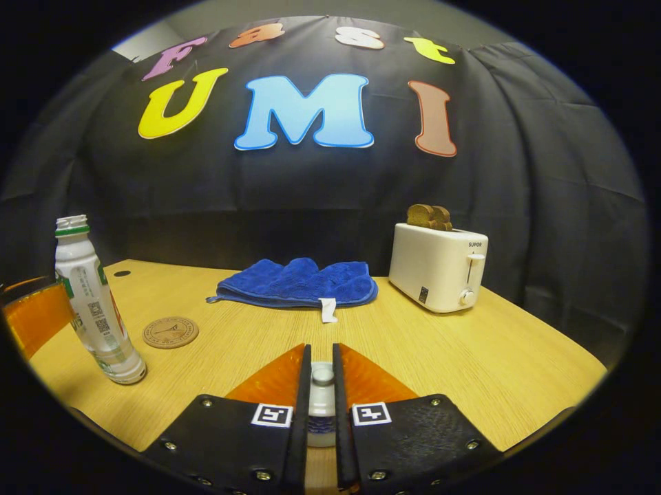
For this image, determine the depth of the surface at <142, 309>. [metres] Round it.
0.27 m
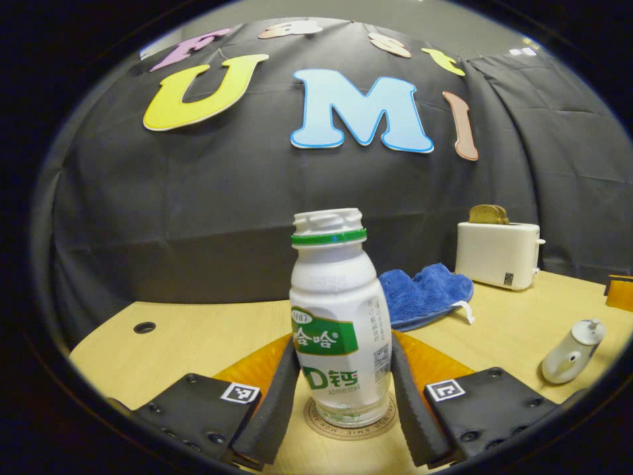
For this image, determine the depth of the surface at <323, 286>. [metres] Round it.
0.09 m
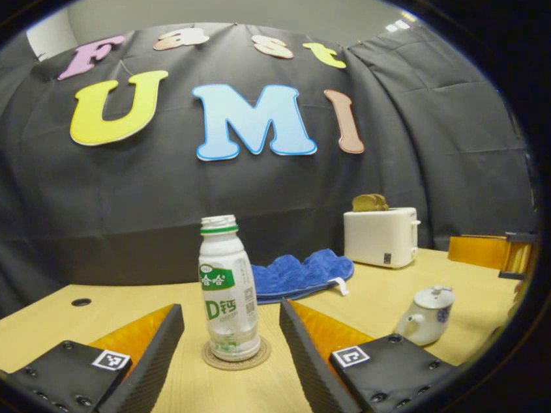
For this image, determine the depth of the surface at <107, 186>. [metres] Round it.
0.44 m
